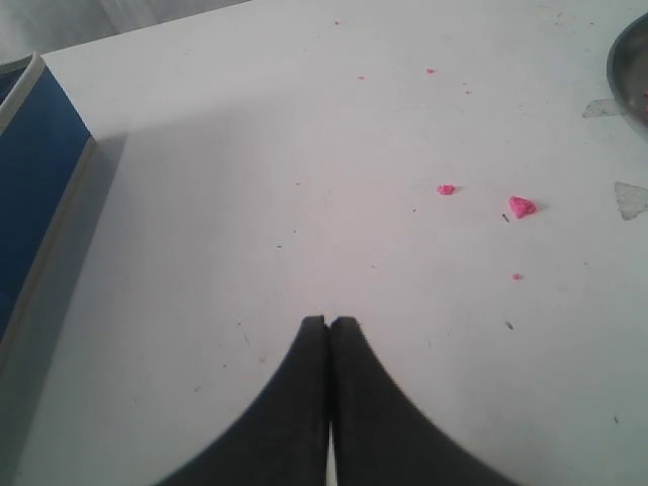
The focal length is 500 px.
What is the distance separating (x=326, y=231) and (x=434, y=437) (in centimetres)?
25.9

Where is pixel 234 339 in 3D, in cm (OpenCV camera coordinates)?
(-5.0, 6.8, 28.6)

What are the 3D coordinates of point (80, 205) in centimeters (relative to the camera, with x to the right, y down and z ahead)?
(-20.0, -1.3, 41.5)

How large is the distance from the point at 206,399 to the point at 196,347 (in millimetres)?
34

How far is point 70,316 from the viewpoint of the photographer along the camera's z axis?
1.083 feet

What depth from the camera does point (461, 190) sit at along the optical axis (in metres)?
0.326

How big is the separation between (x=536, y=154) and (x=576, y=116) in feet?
0.162

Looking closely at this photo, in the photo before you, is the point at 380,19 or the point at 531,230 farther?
the point at 380,19

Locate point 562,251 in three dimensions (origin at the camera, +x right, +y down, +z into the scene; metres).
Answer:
(0.132, 0.017, 0.277)

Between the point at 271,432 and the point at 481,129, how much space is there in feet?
1.100

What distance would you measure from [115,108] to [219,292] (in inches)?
12.02

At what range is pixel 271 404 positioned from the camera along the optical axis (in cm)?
7.9

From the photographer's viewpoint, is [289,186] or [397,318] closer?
[397,318]

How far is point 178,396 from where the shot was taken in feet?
0.883

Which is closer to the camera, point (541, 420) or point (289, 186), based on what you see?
point (541, 420)

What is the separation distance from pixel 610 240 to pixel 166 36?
1.841 ft

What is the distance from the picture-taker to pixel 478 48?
453mm

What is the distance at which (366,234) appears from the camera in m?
0.318

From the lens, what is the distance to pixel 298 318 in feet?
0.936

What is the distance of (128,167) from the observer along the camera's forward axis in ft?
1.437

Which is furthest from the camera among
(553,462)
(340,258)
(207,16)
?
(207,16)

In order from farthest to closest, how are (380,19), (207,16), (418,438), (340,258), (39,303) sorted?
(207,16)
(380,19)
(39,303)
(340,258)
(418,438)

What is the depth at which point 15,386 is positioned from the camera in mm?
301
